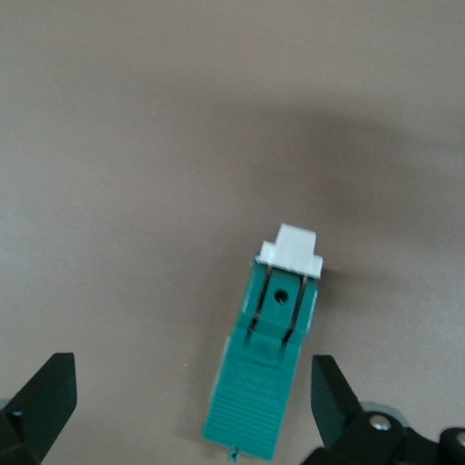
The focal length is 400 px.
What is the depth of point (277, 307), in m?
0.235
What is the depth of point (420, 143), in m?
0.329
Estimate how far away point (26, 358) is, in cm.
26.9
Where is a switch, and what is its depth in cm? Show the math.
Position in the image: (267, 378)
Endpoints: (236, 448), (298, 227)
Size in pixels = √((298 - 236)² + (448 - 227)²) = 230 px
Physical size ≈ 13.4 cm
Depth = focal length × physical size / size in pixels = 400 × 13.4 / 230 = 23.3 cm
